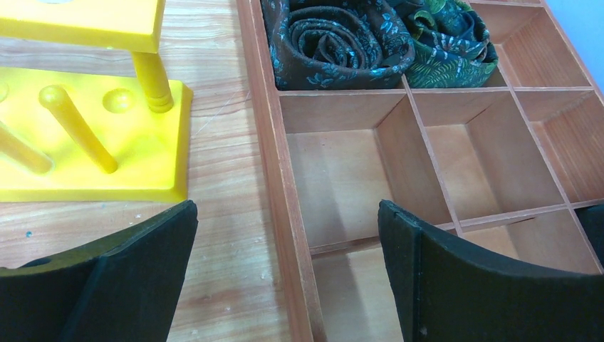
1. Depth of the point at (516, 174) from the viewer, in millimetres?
213 millimetres
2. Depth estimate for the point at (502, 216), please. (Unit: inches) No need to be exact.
7 inches
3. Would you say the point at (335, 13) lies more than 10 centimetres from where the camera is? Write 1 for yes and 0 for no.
1
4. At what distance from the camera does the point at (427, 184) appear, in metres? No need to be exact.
0.18 metres
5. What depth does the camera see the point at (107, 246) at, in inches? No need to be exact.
3 inches
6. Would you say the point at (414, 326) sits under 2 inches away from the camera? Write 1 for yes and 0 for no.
0
